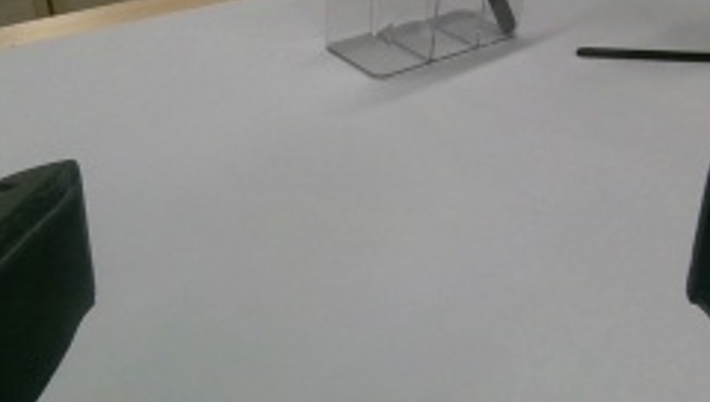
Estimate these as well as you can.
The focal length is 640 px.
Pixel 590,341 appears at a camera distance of 23 centimetres.
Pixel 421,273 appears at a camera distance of 25 centimetres.
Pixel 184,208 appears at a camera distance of 27 centimetres.
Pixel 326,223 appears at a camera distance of 27 centimetres.
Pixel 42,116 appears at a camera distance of 33 centimetres.
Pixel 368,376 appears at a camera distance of 21 centimetres.
